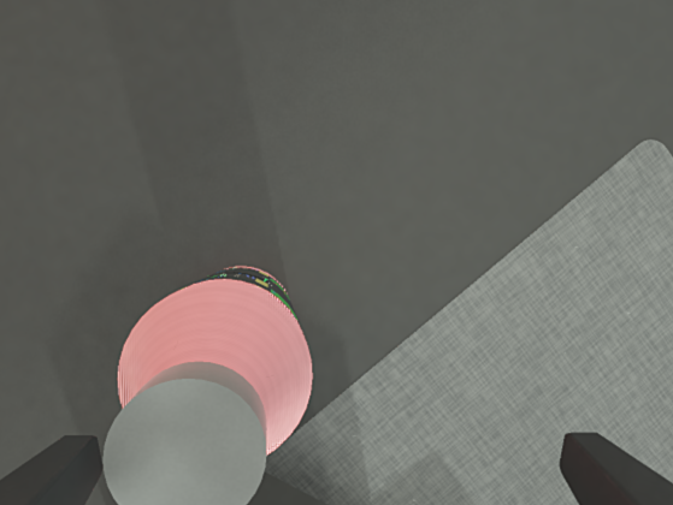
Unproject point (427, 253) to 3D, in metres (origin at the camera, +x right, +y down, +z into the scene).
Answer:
(0.054, 0.000, 0.270)

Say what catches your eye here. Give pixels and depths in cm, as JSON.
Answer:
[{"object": "bottle", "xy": [206, 409], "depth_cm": 8.5}]

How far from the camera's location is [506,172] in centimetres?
27.6

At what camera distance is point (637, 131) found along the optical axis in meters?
0.288

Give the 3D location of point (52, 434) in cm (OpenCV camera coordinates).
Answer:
(-15.3, 9.8, 24.0)

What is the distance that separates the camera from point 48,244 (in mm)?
239

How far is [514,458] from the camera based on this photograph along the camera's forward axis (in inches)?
10.99

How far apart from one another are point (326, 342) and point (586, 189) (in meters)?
0.184

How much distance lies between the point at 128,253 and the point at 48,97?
9.0 cm

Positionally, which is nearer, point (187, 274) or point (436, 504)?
point (187, 274)

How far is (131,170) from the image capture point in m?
0.245

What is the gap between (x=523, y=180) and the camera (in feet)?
0.911

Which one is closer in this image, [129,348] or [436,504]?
[129,348]

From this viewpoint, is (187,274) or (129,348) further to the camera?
(187,274)

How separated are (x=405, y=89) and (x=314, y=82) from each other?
0.172 feet

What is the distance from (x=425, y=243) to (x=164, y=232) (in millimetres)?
148

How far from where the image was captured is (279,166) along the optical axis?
0.256m

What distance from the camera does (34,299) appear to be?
238 millimetres
